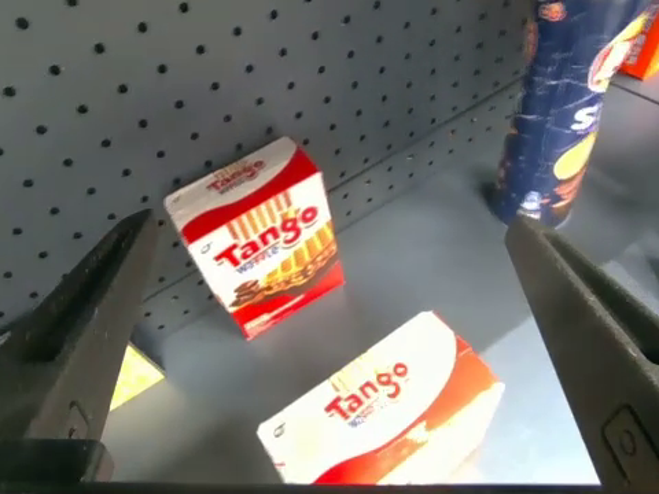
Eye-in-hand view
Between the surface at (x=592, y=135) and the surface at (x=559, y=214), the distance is 7.7cm.
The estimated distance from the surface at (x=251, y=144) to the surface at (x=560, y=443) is 29.2cm.
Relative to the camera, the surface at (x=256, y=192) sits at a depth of 29.0cm.
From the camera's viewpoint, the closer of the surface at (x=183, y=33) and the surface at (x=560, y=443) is the surface at (x=183, y=33).
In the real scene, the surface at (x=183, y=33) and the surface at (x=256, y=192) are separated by 10.1cm, point to point.
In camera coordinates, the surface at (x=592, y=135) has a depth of 32.7cm.
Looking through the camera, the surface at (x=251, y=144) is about 32.4cm away.
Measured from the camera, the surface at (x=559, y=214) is 38.4cm away.
